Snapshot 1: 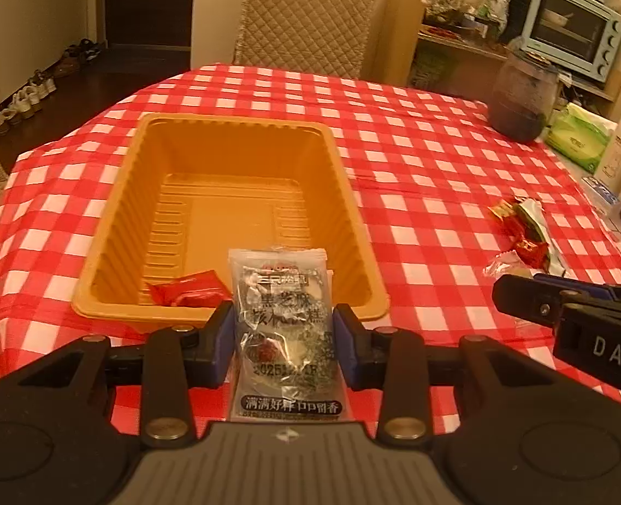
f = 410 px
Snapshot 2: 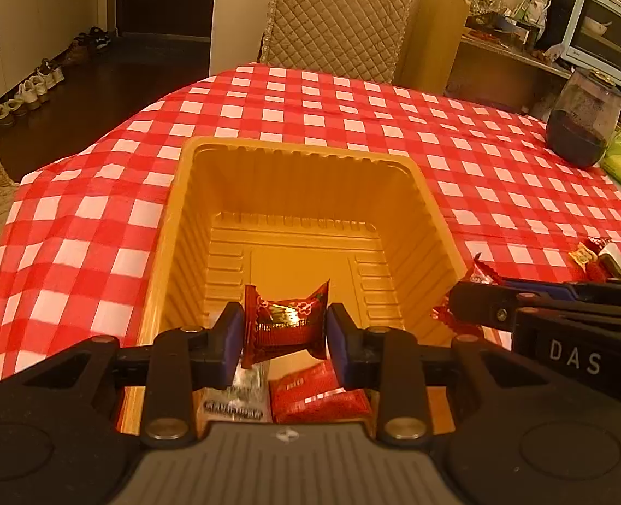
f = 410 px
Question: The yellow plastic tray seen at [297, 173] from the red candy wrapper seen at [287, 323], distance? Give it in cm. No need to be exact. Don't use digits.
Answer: Twenty-four centimetres.

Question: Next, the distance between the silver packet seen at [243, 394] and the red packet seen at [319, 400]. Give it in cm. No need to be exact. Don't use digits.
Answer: Five centimetres.

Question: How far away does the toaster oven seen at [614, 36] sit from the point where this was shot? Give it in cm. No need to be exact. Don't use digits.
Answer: One hundred centimetres.

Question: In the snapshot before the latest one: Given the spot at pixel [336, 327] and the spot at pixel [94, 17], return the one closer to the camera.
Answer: The spot at pixel [336, 327].

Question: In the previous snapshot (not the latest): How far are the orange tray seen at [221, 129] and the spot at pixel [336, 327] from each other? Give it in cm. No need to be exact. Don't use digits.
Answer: Thirty-five centimetres.

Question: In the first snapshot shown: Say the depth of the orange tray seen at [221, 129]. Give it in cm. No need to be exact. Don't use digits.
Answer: Forty-three centimetres.

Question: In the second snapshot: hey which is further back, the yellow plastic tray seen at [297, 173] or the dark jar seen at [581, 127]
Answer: The dark jar.

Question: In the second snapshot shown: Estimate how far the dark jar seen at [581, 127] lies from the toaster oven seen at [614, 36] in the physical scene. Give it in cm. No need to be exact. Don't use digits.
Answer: Ninety-three centimetres.

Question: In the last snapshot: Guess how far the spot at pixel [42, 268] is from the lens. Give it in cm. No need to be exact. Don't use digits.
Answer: Twenty-nine centimetres.

